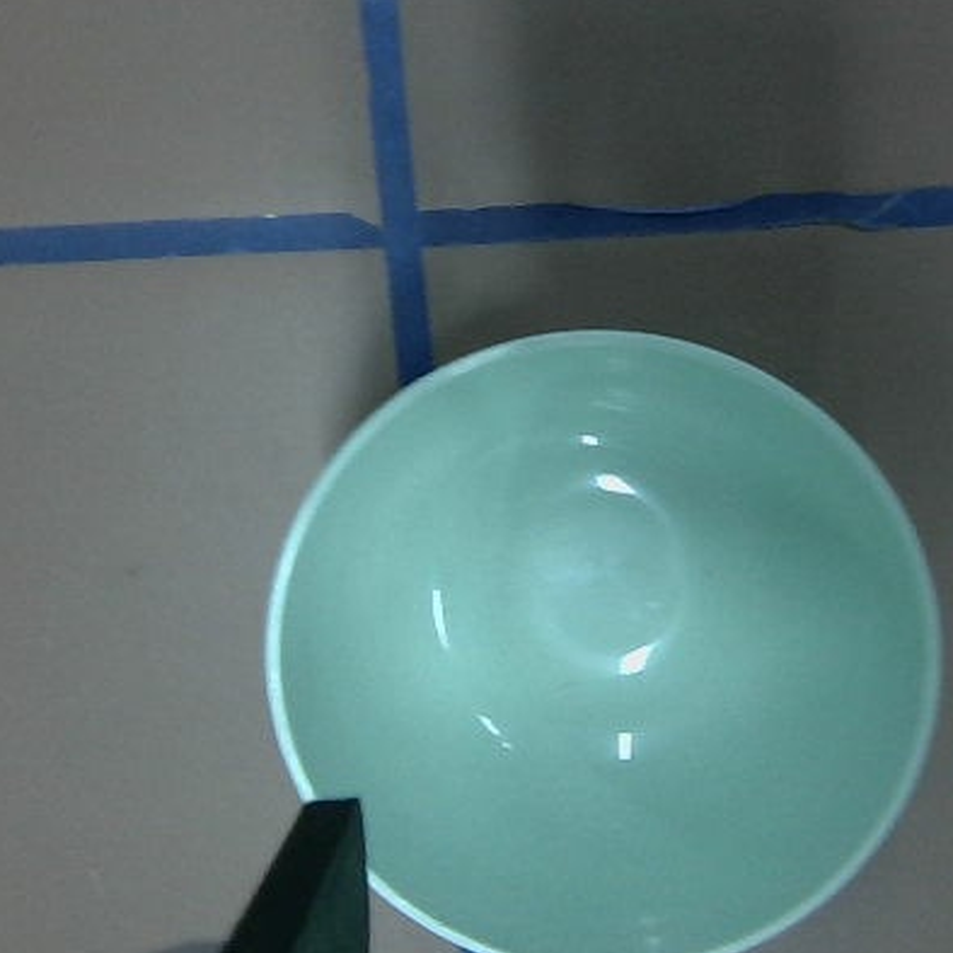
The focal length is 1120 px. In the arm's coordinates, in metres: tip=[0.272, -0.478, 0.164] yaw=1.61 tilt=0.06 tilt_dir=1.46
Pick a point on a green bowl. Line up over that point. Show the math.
Green bowl: pixel (603, 622)
Spot straight below the gripper: (633, 562)
Error right in the picture ≈ -0.008 m
Error up in the picture ≈ -0.017 m
Picture right, in the arm's axes = (cos(yaw), sin(yaw)) = (cos(1.61), sin(1.61)) = (-0.039, 0.999)
Picture up, in the arm's axes = (-sin(yaw), cos(yaw)) = (-0.999, -0.039)
Move = error right × picture right + error up × picture up = -0.008 × (-0.039, 0.999) + (-0.017) × (-0.999, -0.039) = (0.017, -0.007) m
Goal = tip + move = (0.272, -0.478) + (0.017, -0.007) = (0.289, -0.485) m
Distance to move = √(0.017² + (-0.007)²) = 0.018 m
Lined up already (within 0.02 m)? 0.018 < 0.02, so yes
